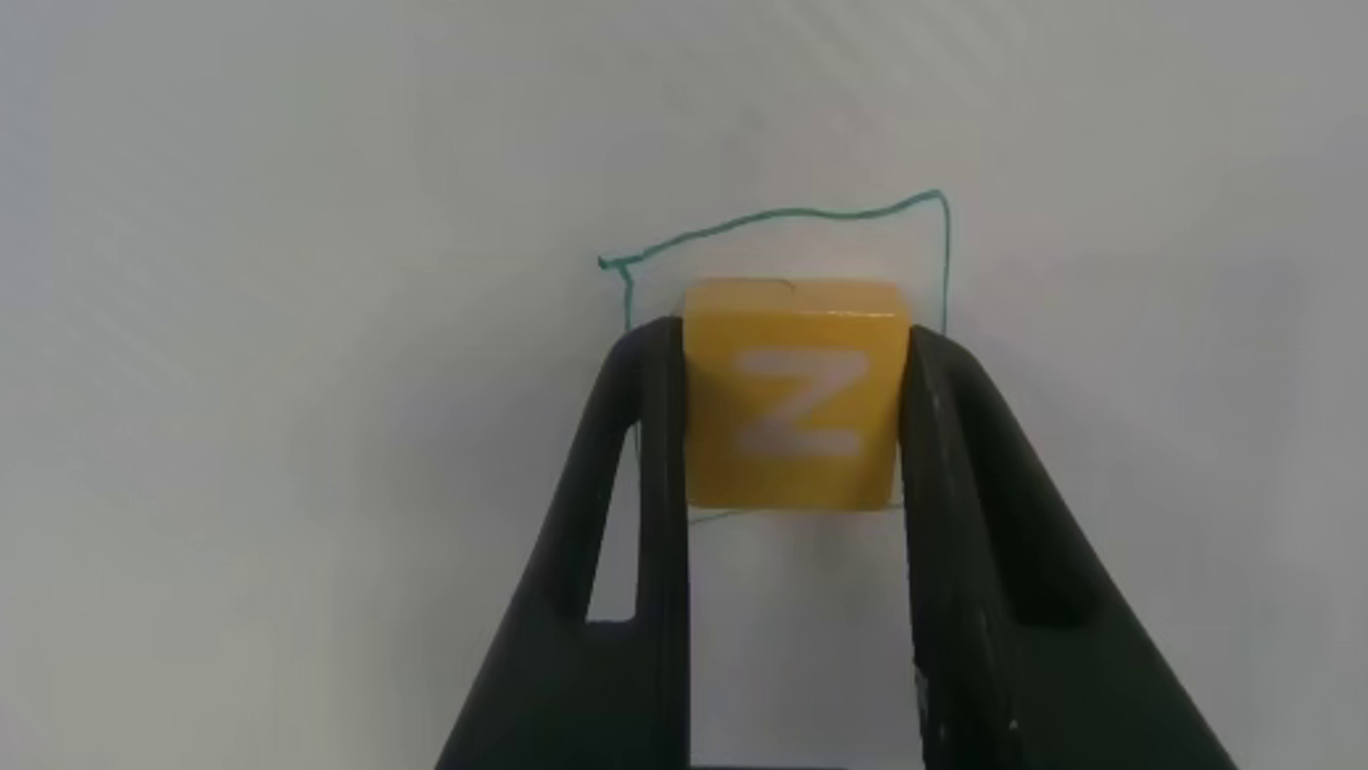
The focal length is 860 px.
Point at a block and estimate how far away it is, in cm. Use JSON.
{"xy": [794, 341], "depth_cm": 11.4}
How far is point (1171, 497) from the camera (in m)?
0.14
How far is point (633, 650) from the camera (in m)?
0.08
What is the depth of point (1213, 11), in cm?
11.2
